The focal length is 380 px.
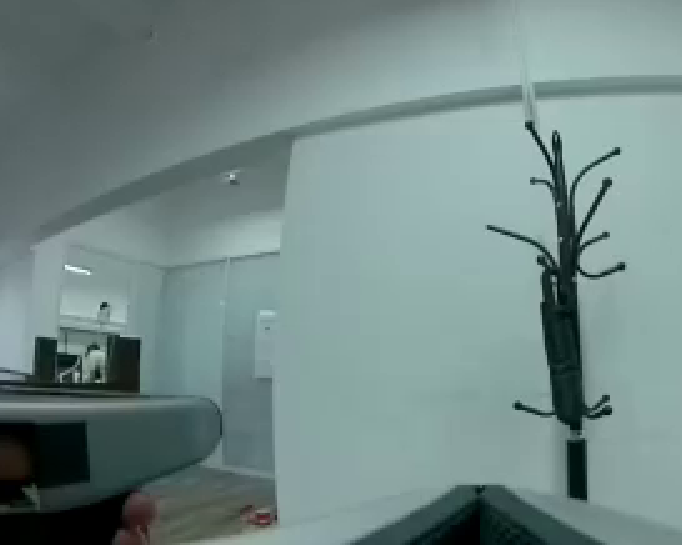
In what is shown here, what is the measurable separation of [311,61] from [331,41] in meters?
0.148

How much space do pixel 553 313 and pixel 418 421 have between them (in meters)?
0.657

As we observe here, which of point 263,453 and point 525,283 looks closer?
point 525,283

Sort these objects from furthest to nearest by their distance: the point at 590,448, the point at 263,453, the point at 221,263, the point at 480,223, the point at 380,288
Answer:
the point at 221,263 → the point at 263,453 → the point at 380,288 → the point at 480,223 → the point at 590,448

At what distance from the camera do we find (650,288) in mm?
902

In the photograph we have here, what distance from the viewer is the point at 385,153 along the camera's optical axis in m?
1.544

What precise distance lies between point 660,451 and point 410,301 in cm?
96.9

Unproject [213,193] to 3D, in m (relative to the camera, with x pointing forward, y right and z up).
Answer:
(4.823, -1.577, 0.948)

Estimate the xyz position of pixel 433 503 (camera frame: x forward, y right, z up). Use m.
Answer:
(0.093, 0.022, -0.064)

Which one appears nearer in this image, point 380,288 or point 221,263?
point 380,288

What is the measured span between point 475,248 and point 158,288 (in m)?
5.383

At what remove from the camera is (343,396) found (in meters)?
1.372

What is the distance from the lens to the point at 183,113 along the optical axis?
2383 millimetres

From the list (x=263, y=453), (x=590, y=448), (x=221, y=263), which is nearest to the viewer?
(x=590, y=448)

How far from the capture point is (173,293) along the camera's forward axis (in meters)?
5.526

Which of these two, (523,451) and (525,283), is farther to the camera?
(525,283)

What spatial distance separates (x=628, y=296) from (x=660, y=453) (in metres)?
0.516

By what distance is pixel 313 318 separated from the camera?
152.1cm

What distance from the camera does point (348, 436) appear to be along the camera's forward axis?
1327mm

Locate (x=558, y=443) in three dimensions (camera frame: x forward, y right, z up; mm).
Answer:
(937, 623, -529)

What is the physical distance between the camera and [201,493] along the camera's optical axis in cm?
361.3

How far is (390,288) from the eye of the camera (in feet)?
4.493

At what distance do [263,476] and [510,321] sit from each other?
3936mm
